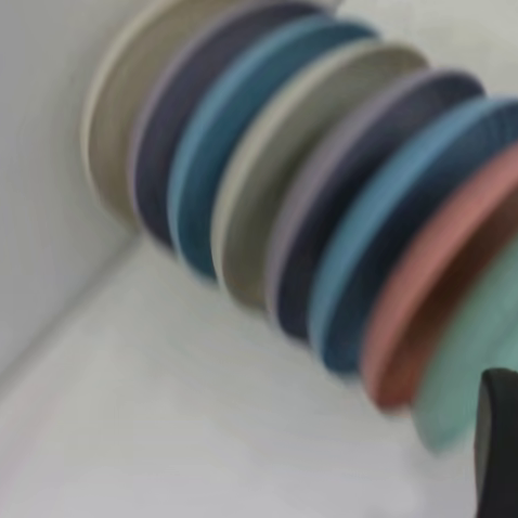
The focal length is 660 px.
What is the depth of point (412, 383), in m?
0.428
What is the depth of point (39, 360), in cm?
57.3
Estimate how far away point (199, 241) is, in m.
0.386
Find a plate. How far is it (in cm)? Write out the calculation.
Location: (357, 149)
Edge pixels: (268, 303), (435, 70)
Size in the image = sqrt((435 - 268)**2 + (303 - 70)**2) = 287 px
Actual size ~ 14.8 cm
Depth = focal length * actual size / size in the image = 660 * 14.8 / 287 = 34.0 cm
